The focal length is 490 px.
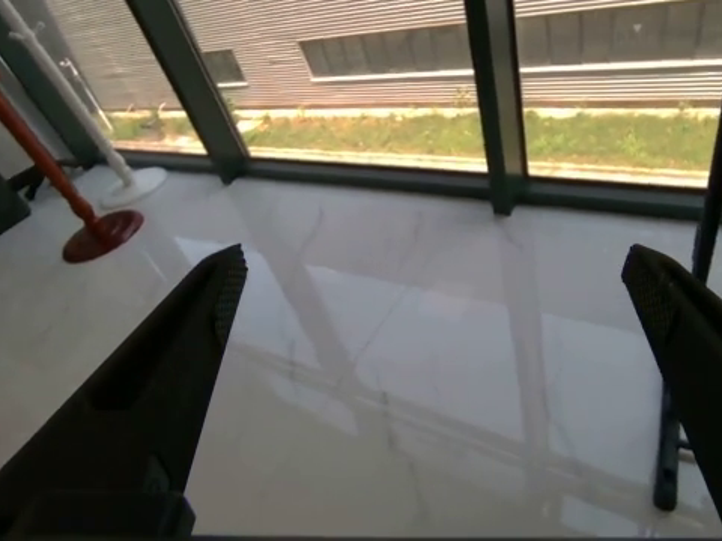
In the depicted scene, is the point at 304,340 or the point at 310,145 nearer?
the point at 304,340

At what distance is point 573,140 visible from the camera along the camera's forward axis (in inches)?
46.41

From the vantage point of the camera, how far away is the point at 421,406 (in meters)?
0.852

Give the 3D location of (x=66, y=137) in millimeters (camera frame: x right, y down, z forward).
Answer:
(-1304, -593, 2254)

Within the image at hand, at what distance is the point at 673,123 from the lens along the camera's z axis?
1.032 meters

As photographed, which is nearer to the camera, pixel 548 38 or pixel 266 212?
pixel 548 38

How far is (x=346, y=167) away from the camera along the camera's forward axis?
1.444 metres

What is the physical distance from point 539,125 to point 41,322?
1461 mm

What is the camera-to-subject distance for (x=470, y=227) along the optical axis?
1.143 meters

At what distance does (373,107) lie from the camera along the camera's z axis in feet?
4.643

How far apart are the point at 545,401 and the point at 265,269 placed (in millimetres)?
777

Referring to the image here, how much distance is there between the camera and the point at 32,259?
175.4 centimetres

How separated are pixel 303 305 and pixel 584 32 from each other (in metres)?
0.853

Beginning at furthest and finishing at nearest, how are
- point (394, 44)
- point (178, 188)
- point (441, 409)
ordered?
1. point (178, 188)
2. point (394, 44)
3. point (441, 409)

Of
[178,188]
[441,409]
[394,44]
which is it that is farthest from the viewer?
[178,188]

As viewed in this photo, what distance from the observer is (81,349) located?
128.3cm

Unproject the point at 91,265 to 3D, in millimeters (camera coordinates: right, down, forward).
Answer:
(-842, -16, 1583)

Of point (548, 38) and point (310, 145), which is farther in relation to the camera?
point (310, 145)

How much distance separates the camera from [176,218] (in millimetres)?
1620

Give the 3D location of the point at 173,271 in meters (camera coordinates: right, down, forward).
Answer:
(-0.524, 0.003, 1.411)

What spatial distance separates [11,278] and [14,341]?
39.6 centimetres

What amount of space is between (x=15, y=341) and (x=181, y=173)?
786mm

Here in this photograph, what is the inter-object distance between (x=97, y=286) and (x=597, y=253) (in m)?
1.359
